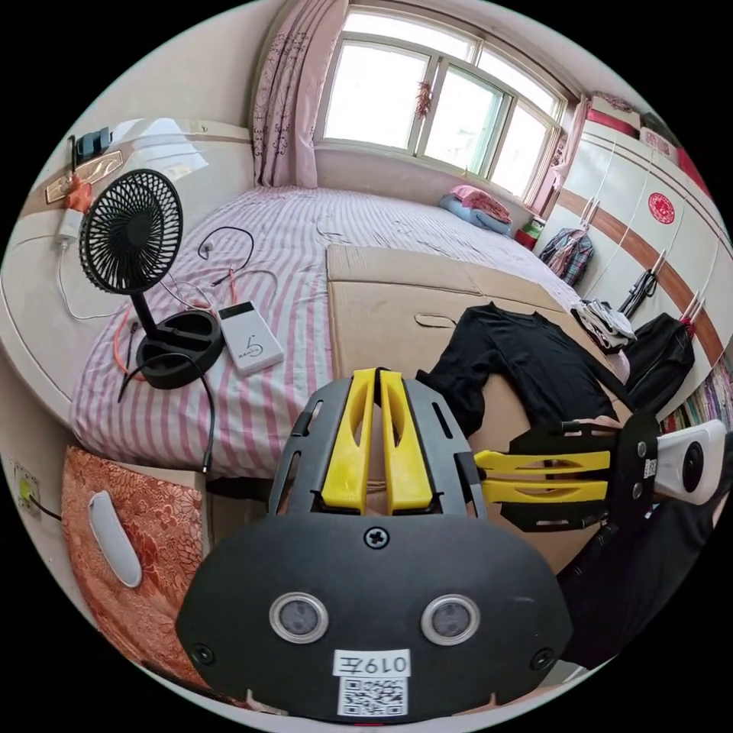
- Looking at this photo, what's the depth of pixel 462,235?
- 55.5 inches
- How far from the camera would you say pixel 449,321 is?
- 23.8 inches
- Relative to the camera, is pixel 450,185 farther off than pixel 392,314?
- Yes
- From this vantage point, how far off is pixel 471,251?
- 47.2 inches
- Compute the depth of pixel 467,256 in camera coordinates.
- 44.1 inches
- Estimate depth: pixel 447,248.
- 44.4 inches
